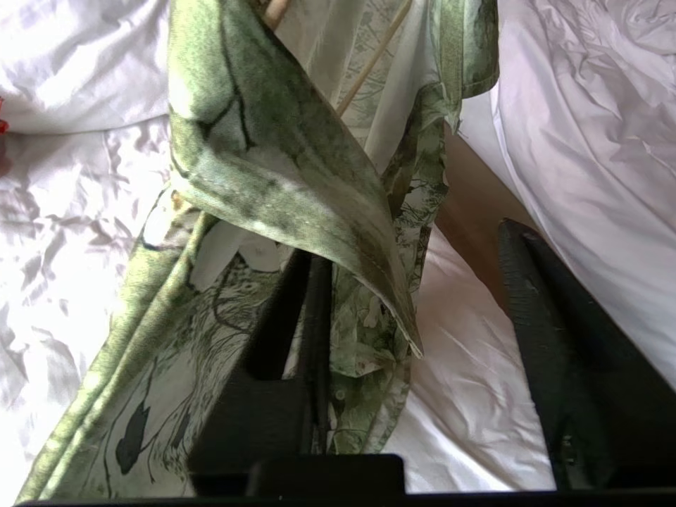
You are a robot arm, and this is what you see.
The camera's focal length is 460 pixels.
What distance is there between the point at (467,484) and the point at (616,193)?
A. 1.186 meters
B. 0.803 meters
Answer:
B.
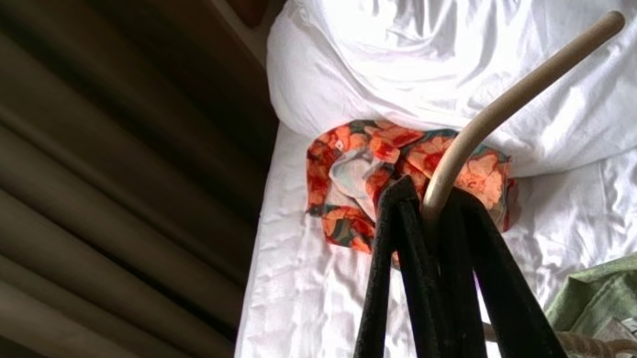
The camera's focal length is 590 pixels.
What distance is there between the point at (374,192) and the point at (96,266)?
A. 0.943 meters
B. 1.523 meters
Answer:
A.
